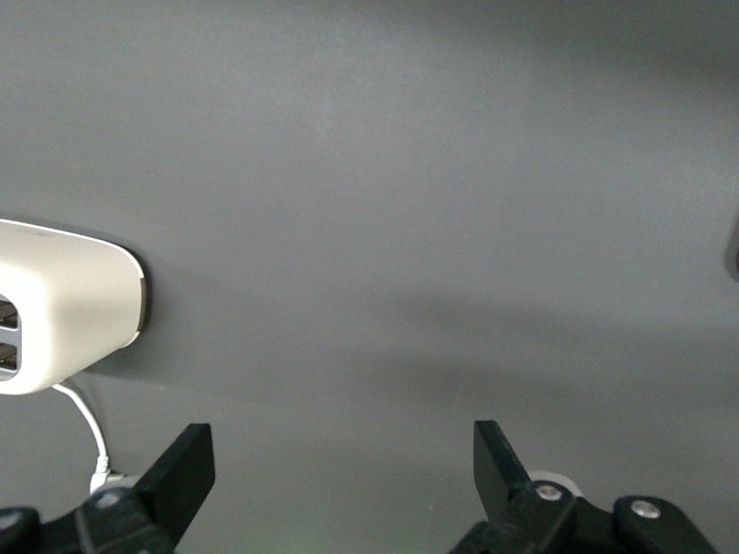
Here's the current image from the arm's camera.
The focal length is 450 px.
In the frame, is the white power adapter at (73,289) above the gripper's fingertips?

yes

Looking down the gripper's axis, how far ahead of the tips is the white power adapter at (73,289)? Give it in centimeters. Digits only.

26.6

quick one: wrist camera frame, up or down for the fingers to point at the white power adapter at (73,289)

up

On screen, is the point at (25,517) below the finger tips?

yes

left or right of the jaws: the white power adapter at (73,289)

left

